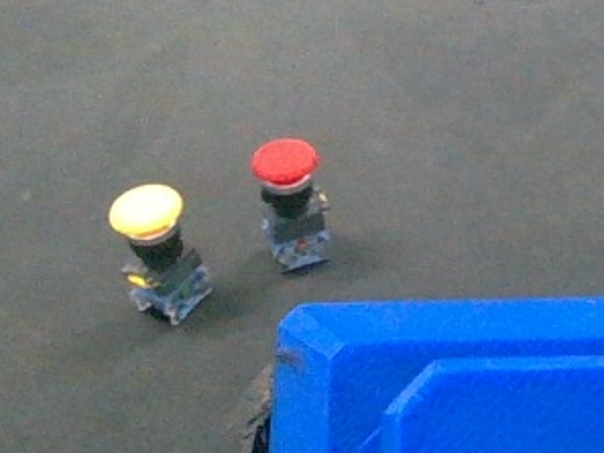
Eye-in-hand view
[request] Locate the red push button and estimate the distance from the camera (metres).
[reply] (x=285, y=193), 0.490 m
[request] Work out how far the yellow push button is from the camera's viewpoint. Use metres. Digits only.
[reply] 0.462
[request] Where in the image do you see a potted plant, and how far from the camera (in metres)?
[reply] can't see any potted plant
